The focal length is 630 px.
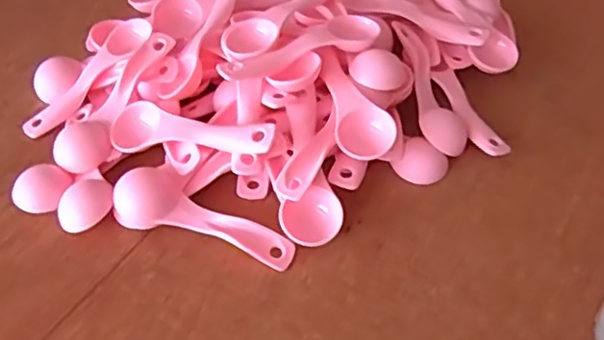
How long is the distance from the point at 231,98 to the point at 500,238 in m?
0.19

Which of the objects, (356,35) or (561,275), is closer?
(561,275)

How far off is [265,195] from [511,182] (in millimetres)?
157

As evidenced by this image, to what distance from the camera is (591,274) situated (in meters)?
0.35

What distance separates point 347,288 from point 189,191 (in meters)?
0.11

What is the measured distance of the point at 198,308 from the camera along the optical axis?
343 millimetres

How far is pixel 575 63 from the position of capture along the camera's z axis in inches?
18.69

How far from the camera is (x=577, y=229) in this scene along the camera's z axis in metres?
0.38

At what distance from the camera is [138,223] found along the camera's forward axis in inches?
14.53

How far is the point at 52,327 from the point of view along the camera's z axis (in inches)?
13.24

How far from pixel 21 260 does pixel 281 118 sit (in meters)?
0.18

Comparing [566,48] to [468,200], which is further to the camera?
[566,48]

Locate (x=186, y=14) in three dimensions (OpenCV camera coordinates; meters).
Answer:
(-0.086, -0.115, 0.465)

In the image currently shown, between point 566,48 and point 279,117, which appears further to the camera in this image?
point 566,48

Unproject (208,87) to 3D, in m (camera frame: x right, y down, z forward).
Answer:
(-0.066, -0.058, 0.439)

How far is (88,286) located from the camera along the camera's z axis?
1.156 ft

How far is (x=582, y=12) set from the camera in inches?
20.62

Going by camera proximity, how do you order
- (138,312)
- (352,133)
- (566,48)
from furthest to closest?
1. (566,48)
2. (352,133)
3. (138,312)

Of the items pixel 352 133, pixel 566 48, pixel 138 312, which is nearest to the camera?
pixel 138 312

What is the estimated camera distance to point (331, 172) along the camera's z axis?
1.247ft

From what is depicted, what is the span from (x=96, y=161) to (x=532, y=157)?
28.3 centimetres

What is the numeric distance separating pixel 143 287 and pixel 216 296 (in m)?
0.04

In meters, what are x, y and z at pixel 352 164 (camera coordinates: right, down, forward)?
(0.031, -0.003, 0.382)
